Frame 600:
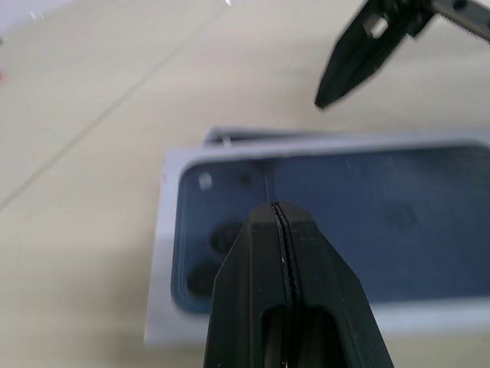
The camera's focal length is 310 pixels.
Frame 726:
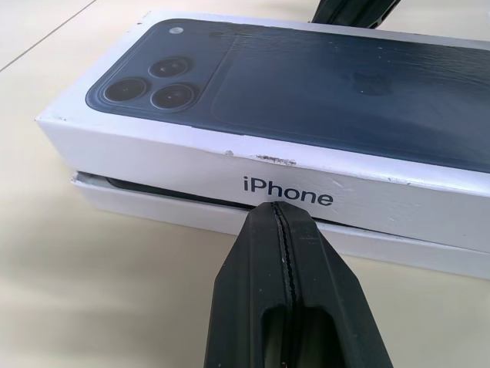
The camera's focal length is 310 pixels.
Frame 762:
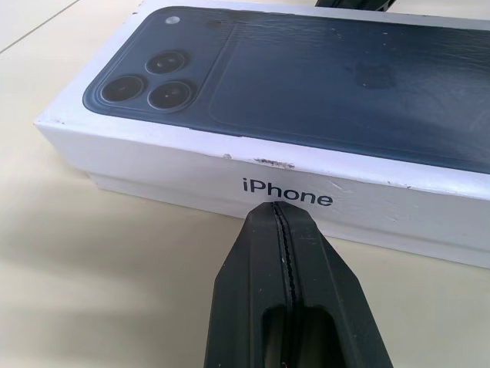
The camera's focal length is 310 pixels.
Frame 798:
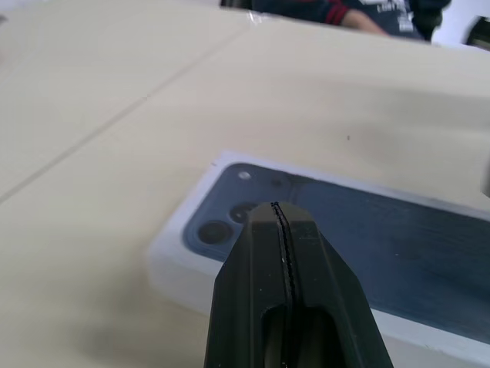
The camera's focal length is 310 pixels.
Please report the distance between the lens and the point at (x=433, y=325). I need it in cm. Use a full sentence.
The distance from the camera to the point at (x=433, y=325) comes out to 10.6 cm.

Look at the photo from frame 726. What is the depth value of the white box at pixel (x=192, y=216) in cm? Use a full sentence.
By my estimate, the white box at pixel (x=192, y=216) is 12.1 cm from the camera.

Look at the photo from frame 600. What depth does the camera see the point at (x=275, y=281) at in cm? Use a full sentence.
Looking through the camera, the point at (x=275, y=281) is about 6.1 cm away.

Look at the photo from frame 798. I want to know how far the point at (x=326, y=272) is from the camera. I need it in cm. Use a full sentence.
The camera is separated from the point at (x=326, y=272) by 6.3 cm.

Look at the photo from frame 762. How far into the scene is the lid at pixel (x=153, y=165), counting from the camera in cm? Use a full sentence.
Along the camera's viewing axis, the lid at pixel (x=153, y=165) is 10.3 cm out.

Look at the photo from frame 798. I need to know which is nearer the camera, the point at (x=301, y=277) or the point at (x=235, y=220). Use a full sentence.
Out of the point at (x=301, y=277) and the point at (x=235, y=220), closest to the camera is the point at (x=301, y=277).

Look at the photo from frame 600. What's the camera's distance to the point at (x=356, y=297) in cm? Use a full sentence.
The point at (x=356, y=297) has a depth from the camera of 6.0 cm.

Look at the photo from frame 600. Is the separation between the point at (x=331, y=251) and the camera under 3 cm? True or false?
False

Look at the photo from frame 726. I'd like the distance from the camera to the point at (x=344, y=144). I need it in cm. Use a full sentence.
In camera coordinates, the point at (x=344, y=144) has a depth of 8.9 cm.

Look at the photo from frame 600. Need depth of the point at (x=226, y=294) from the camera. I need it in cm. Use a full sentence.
The point at (x=226, y=294) appears at a camera distance of 6.1 cm.

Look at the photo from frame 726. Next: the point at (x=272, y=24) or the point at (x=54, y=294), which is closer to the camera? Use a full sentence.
Looking at the point at (x=272, y=24) and the point at (x=54, y=294), what sits nearer the lens is the point at (x=54, y=294).

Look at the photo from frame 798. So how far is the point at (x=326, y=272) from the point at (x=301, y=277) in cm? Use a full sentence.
The straight-line distance between the point at (x=326, y=272) and the point at (x=301, y=277) is 0.5 cm.

